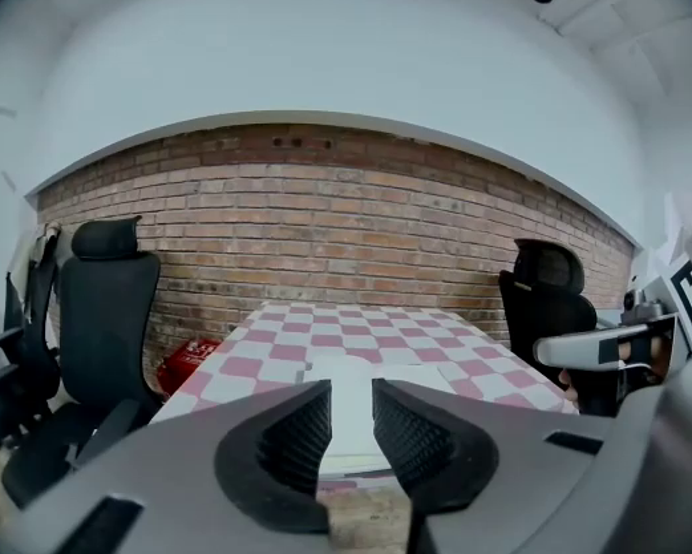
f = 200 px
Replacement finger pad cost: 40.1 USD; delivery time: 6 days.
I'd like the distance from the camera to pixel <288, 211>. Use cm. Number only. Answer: 72.0
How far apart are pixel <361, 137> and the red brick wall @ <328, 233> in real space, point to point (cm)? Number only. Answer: 39.5
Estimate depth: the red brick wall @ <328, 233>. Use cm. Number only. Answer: 74.3
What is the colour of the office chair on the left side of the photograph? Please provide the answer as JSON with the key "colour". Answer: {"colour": "black"}
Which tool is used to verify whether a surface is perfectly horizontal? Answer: A spirit level
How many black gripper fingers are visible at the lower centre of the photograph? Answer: Two fingers
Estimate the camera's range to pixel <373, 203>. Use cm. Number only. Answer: 73.2
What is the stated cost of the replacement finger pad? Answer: The stated cost of the replacement finger pad is 40.1 USD.
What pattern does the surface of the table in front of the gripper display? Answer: A checkered pattern
